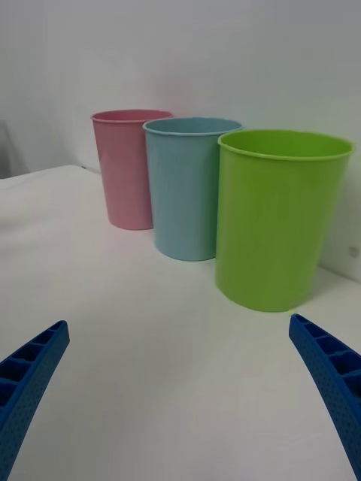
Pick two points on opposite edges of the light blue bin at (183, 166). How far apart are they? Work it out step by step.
Physical size ≈ 26.3 cm
Edges: (192, 117), (192, 260)
Apparent size = 260 − 117 = 143 px
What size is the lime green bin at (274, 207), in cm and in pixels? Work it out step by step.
Physical size ≈ 25.9 cm
Edges: (282, 311), (286, 131)
Apparent size = √((286 − 282)² + (311 − 131)²) = 180 px
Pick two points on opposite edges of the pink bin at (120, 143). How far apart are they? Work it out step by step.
Physical size ≈ 26.2 cm
Edges: (131, 110), (131, 229)
Apparent size = 229 − 110 = 119 px
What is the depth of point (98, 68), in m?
0.757
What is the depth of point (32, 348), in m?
0.122
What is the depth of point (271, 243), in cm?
36.5
